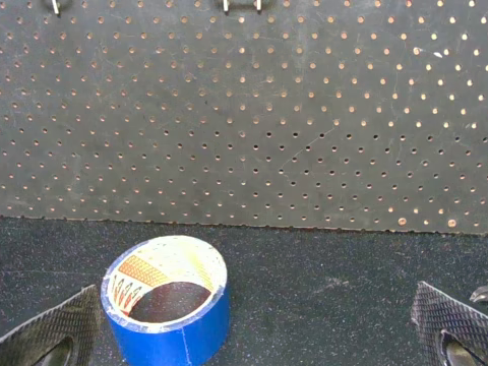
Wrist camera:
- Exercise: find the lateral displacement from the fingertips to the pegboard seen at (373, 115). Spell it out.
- One hundred five millimetres to the right.
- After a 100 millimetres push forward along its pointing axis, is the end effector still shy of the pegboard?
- Yes.
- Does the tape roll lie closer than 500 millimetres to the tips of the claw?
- Yes.
